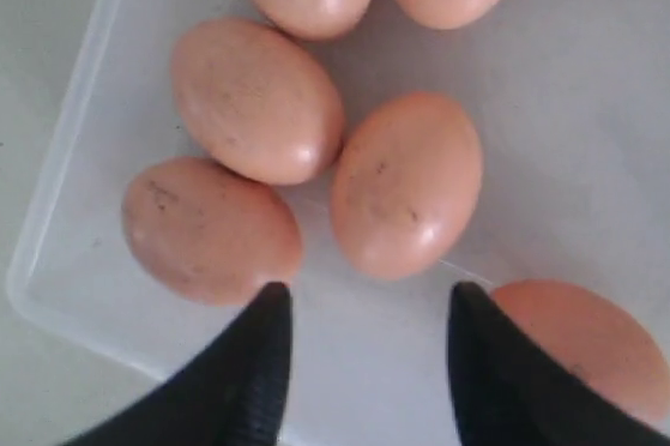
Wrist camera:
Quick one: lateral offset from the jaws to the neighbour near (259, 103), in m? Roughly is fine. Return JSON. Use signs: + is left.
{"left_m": 0.03}
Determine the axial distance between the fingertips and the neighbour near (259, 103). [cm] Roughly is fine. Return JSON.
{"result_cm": 6}
